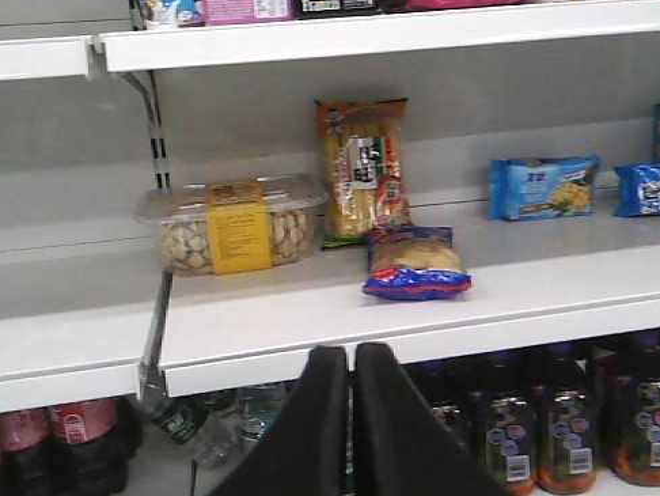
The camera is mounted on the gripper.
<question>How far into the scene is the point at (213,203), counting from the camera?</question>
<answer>819 millimeters.</answer>
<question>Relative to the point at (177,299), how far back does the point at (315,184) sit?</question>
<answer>129 millimeters.</answer>
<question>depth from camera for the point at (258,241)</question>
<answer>831 millimeters.</answer>
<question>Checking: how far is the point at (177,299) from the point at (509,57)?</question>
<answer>575 millimeters.</answer>
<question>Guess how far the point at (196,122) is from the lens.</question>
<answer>927 millimeters.</answer>
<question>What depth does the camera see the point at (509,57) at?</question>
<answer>955 millimeters.</answer>
